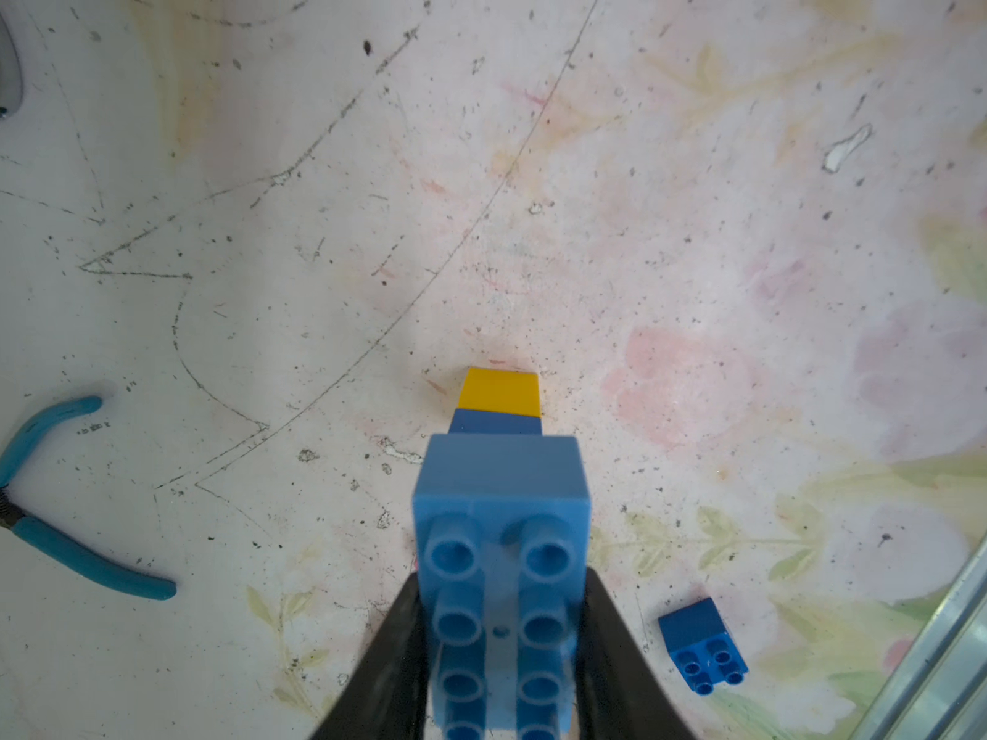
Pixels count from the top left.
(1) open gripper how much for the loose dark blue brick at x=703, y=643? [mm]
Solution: 31 millimetres, roughly.
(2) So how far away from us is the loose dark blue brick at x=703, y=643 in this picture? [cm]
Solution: Around 21.1 centimetres.
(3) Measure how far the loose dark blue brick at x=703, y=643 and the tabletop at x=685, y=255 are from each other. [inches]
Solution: Best guess: 7.2 inches.
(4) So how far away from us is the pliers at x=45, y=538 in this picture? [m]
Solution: Approximately 0.226 metres.
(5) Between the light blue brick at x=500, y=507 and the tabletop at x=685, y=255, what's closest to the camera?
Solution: That would be the light blue brick.
